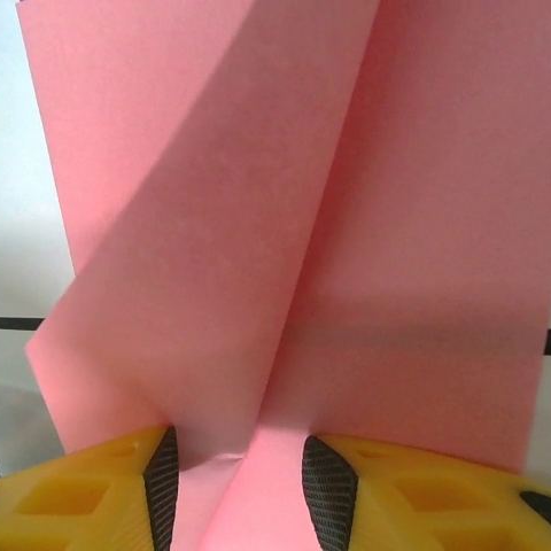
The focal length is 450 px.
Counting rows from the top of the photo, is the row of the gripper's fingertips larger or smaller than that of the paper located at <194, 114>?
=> Larger.
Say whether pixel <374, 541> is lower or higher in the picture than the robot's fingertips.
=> Lower.
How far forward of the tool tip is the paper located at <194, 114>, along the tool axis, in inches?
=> 0.3 in.
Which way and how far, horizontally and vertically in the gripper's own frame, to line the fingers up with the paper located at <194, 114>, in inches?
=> 0.4 in left, 2.5 in up.
